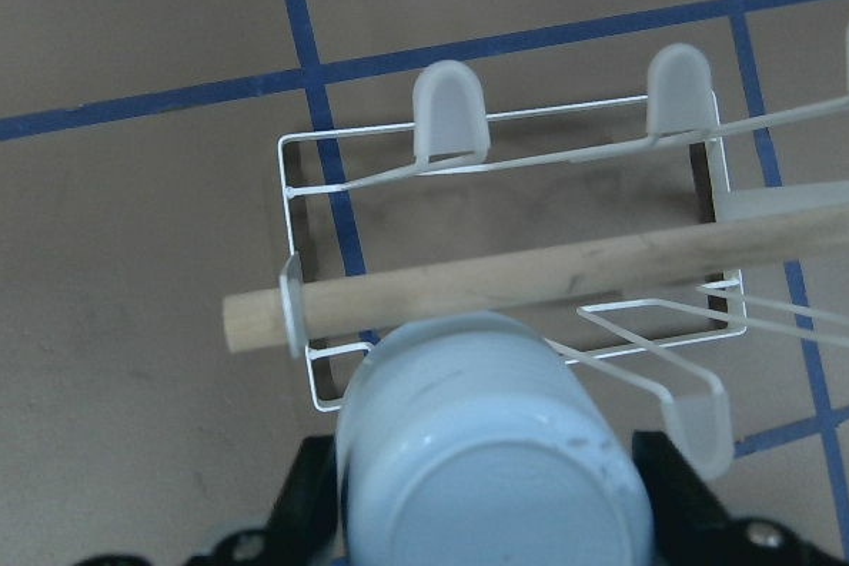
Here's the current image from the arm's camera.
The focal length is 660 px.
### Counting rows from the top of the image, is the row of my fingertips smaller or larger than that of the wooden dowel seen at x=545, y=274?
larger

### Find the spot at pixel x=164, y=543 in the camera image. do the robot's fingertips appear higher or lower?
higher

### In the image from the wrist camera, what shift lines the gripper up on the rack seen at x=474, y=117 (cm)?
left: 0.1, up: 8.4

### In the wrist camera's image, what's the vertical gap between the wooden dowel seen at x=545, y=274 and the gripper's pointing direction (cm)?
up: 4.5

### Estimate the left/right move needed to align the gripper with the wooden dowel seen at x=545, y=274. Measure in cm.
right: 1.6

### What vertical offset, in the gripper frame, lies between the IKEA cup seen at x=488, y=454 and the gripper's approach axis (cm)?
up: 1.6

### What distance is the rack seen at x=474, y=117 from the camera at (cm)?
17.9

